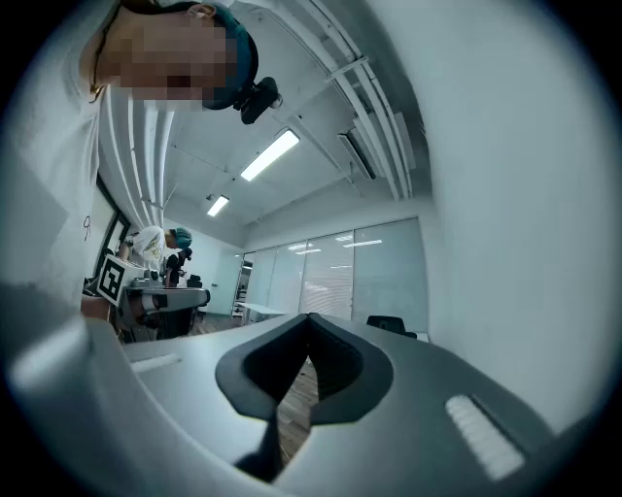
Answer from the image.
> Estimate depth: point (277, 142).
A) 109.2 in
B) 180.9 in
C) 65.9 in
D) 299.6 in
C) 65.9 in
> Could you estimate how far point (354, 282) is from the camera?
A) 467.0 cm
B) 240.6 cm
B) 240.6 cm
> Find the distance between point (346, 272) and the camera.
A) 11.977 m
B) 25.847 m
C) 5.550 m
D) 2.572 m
D) 2.572 m
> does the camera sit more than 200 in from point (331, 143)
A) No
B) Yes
A) No
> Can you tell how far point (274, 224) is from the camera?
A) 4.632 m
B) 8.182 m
A) 4.632 m
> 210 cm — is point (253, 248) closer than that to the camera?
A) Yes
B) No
B) No
